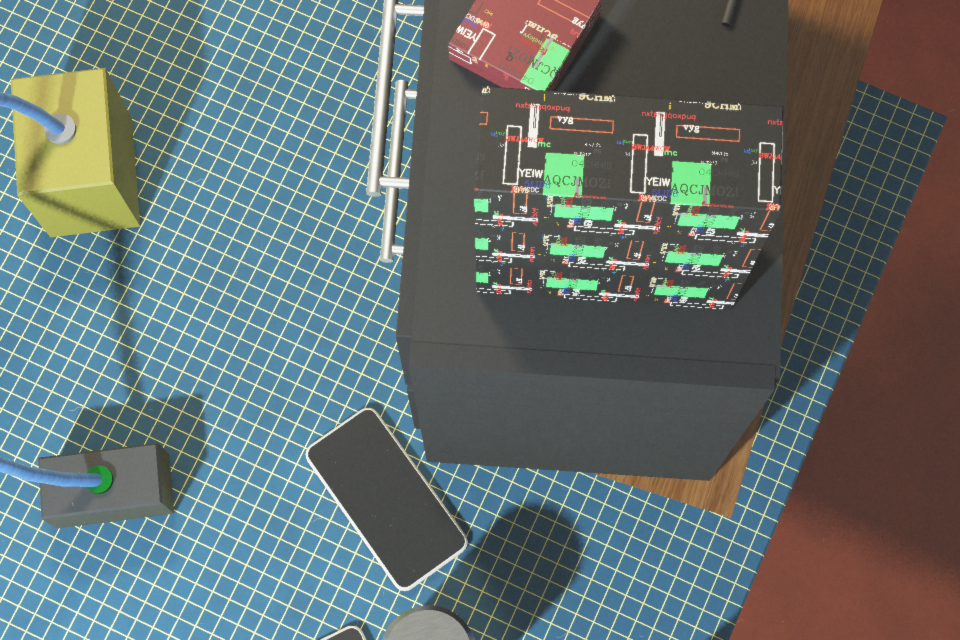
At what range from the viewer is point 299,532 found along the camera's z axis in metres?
1.424

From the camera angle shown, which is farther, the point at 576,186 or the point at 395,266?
the point at 395,266

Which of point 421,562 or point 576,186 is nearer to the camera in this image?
point 576,186

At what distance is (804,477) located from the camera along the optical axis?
7.537 ft

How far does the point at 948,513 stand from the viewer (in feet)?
7.491

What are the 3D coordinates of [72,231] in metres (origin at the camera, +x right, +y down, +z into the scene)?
(-0.356, -0.077, 1.485)

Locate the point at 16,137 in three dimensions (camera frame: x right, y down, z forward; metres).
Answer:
(-0.382, -0.150, 1.399)

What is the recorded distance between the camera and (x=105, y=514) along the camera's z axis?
4.558 ft

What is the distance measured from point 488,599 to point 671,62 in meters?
0.490

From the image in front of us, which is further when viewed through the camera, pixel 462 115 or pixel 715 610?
pixel 715 610

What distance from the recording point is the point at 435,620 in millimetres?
1295

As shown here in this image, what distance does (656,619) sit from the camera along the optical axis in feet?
4.603

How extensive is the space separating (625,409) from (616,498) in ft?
0.831

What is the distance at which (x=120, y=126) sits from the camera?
145.6cm

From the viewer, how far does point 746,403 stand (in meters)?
1.149

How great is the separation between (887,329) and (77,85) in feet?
4.323

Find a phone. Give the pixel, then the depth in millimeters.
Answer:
(386,499), 1422 millimeters

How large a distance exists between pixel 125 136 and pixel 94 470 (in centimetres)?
29.8
